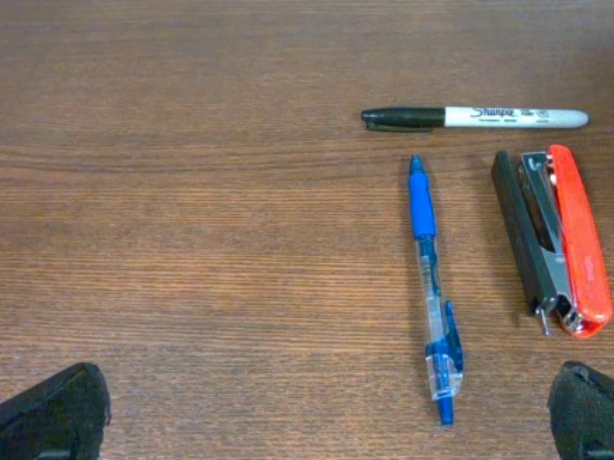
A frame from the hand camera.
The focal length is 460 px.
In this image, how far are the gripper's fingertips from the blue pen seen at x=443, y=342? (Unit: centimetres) Roughly 12 centimetres.
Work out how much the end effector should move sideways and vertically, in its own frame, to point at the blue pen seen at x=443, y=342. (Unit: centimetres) Right 5 centimetres and down 6 centimetres.
